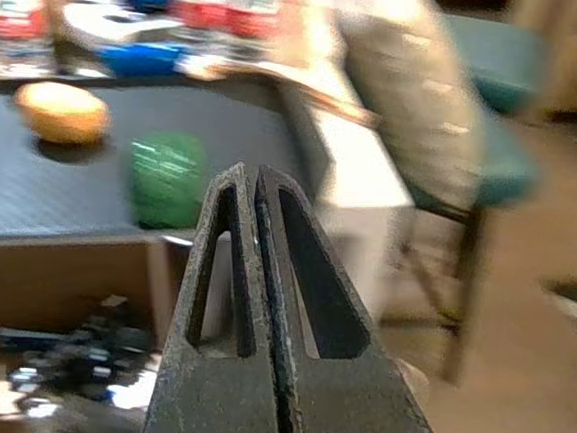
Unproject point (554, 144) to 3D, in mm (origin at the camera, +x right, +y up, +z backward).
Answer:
(974, 271, -2293)

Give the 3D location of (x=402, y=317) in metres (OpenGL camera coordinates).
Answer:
(0.289, -0.262, -1.568)

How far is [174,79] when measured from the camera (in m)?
0.732

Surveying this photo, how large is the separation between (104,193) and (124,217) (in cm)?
4.8

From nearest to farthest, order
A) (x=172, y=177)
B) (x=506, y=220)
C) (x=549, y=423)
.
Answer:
1. (x=172, y=177)
2. (x=549, y=423)
3. (x=506, y=220)

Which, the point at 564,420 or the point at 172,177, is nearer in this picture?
the point at 172,177

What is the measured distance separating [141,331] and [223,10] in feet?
2.883

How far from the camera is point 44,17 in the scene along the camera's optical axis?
2.374 ft

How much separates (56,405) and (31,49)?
84.8 cm

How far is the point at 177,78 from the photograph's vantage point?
0.735 m

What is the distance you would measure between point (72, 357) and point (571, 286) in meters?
1.373

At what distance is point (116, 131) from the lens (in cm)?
63.8

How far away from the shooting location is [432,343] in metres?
1.542

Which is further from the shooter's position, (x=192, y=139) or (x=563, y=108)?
(x=563, y=108)

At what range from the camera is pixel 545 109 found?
243.4 cm

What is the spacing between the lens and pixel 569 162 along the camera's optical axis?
2222mm

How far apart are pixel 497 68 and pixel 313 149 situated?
36.86 inches

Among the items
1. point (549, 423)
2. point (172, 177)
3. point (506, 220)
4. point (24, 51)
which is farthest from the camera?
point (506, 220)

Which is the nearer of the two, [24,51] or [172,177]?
[172,177]

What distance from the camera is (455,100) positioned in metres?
0.944

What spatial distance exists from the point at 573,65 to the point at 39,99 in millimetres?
2205

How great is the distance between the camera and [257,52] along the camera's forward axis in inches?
29.42

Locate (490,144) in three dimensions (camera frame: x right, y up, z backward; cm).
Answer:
(36.5, 13.4, -112.0)
